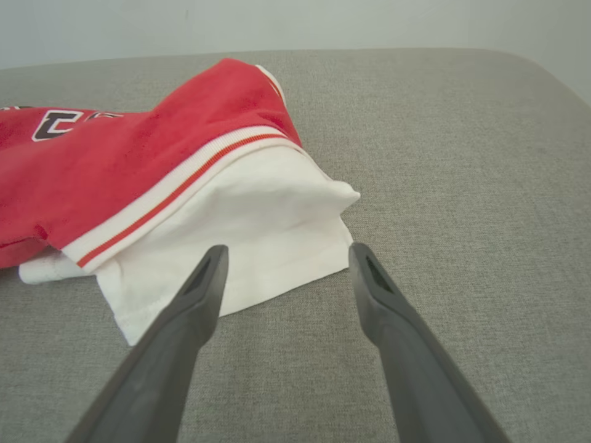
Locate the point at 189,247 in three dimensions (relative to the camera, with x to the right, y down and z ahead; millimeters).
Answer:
(-59, 15, 167)

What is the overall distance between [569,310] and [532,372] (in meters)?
0.047

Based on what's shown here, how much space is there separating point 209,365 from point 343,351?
0.229 ft

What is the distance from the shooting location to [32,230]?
0.147 meters

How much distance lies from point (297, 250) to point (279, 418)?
8.8cm

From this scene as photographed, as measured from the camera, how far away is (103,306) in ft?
0.546

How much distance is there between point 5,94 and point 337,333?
16.27 inches

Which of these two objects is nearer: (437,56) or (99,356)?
(99,356)

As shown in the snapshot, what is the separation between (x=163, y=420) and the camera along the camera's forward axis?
0.061 meters

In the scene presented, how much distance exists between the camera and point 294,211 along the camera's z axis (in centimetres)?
16.7

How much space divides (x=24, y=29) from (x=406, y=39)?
0.669m

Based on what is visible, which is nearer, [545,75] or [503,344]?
[503,344]

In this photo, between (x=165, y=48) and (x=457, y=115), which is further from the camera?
(x=165, y=48)

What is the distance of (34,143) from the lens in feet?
0.606

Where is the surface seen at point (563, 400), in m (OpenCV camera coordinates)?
(0.134, 0.089, 0.136)

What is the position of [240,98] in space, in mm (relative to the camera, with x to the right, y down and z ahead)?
(-31, -69, 174)

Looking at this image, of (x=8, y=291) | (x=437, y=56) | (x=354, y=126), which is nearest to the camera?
(x=8, y=291)

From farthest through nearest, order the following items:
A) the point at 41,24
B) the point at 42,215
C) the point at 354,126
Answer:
the point at 41,24, the point at 354,126, the point at 42,215

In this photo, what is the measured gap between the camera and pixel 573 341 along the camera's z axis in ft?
0.494

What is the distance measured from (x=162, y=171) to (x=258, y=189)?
0.164 ft

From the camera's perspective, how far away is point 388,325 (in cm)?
7.7

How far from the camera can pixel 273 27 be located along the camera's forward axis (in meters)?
0.537

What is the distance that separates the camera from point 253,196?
6.10 inches
